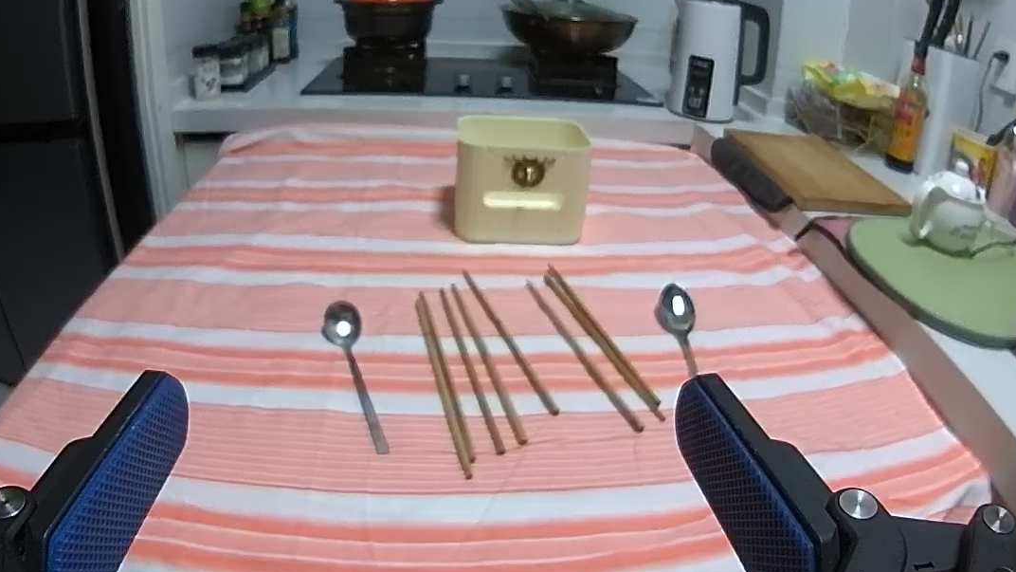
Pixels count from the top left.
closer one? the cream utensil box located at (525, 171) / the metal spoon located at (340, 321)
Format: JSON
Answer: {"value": "metal spoon"}
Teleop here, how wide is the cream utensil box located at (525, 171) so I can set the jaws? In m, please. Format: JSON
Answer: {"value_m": 0.157}
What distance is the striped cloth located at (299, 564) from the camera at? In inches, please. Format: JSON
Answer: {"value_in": 12.0}
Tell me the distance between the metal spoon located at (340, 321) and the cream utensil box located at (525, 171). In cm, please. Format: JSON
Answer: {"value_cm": 28.2}
